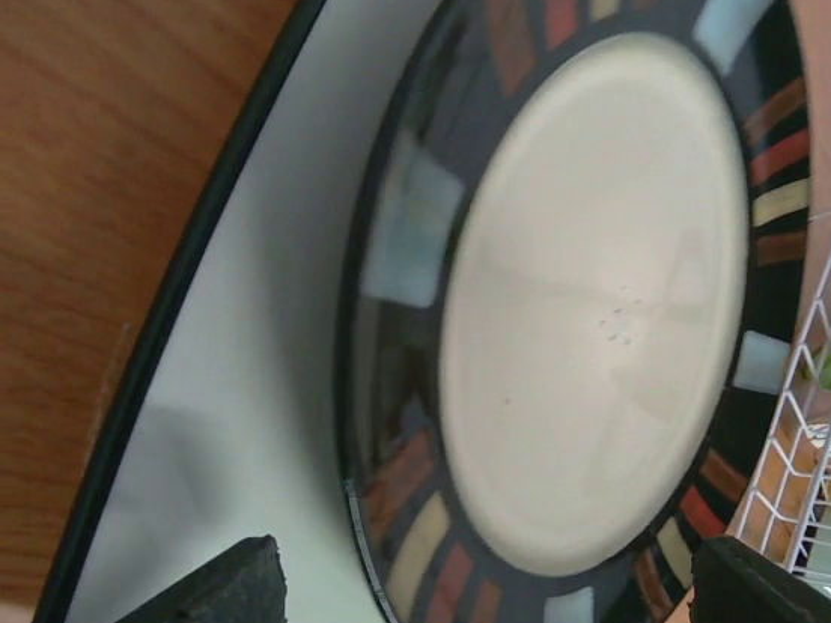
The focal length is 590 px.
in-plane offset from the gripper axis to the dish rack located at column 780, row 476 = right: 0.225 m, down: 0.195 m
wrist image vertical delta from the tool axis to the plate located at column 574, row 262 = up: 0.029 m
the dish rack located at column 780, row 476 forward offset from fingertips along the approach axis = 0.296 m
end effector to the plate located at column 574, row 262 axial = 0.082 m
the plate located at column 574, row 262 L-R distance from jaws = right: 0.024 m
